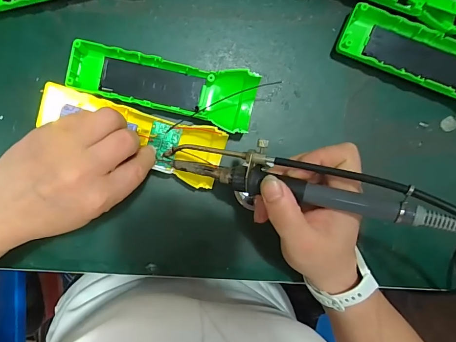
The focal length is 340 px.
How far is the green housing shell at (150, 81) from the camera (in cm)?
29.6
